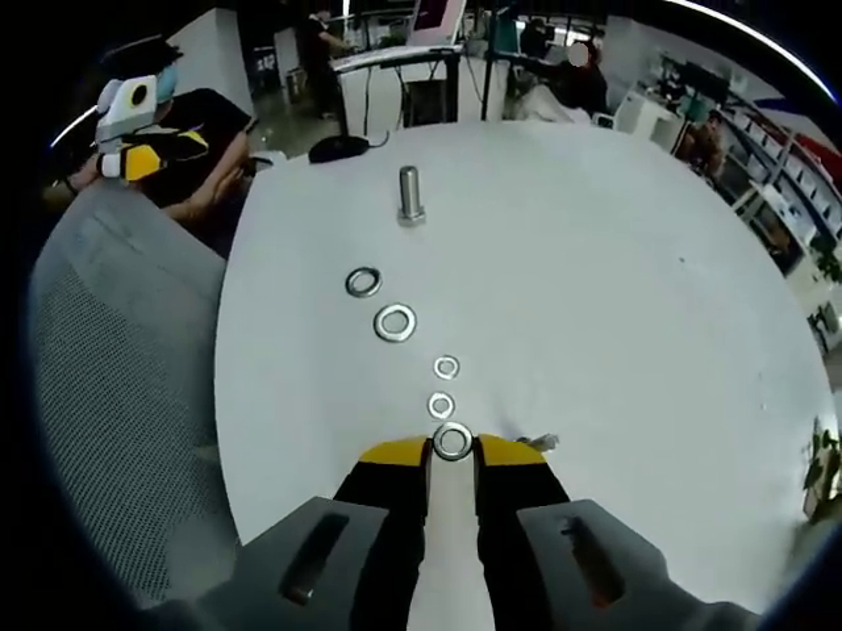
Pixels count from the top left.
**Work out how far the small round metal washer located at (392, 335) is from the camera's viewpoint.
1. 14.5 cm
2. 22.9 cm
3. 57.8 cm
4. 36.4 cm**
2.

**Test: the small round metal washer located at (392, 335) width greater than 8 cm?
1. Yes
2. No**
2.

